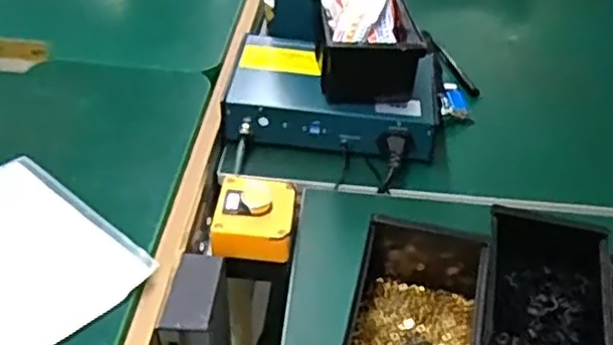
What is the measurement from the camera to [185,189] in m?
0.66

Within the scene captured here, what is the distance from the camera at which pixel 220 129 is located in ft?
2.48

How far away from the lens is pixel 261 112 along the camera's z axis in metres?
0.74

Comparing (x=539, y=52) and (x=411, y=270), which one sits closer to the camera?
(x=411, y=270)

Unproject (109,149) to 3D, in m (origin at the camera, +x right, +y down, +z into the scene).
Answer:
(-0.190, -0.022, 0.697)

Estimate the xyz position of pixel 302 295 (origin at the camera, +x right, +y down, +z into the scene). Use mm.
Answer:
(-3, 110, 623)

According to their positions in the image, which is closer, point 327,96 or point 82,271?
point 82,271

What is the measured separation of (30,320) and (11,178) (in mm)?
175

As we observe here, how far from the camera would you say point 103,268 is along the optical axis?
574 millimetres

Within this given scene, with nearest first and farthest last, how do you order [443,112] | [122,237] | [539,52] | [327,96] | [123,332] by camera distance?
[123,332] → [122,237] → [327,96] → [443,112] → [539,52]

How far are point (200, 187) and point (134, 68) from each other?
18.6cm

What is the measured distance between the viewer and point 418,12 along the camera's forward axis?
1.17m

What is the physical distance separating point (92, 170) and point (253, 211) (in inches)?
6.23

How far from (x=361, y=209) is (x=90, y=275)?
26.6 cm

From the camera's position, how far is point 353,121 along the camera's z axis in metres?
0.74

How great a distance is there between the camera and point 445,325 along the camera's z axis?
22.97 inches

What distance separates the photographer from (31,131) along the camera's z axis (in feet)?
2.30

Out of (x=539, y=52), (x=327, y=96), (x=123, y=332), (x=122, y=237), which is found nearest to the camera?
(x=123, y=332)

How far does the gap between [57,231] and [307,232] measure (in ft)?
0.72

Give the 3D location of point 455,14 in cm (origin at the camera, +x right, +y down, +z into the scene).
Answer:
(24.5, -25.9, 113.4)

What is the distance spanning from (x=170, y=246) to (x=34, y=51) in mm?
382

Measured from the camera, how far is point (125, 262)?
579 millimetres

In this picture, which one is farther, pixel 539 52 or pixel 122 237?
pixel 539 52
